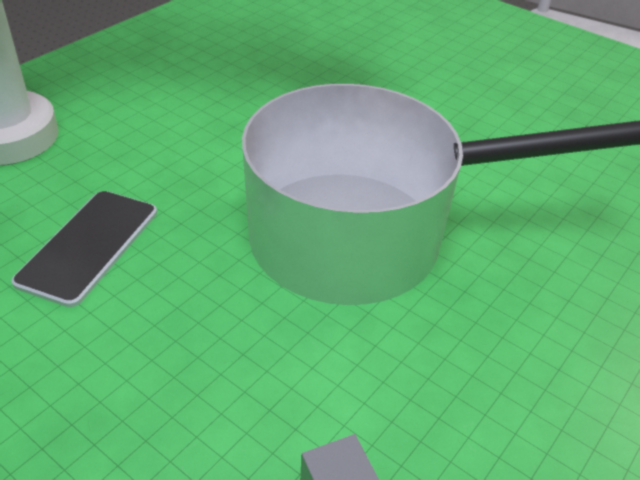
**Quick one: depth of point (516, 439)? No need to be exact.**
The depth is 554 millimeters.

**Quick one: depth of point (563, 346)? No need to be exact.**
The depth is 625 millimeters.

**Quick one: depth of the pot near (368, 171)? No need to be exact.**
The depth is 779 millimeters.

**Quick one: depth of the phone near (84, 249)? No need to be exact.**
The depth is 678 millimeters.

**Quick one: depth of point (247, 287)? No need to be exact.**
The depth is 661 millimeters.

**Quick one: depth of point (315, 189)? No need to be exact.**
The depth is 766 millimeters.

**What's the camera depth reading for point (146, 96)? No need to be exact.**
The camera is 896 millimeters from point (146, 96).

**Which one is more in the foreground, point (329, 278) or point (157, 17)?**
Point (329, 278), it seems.

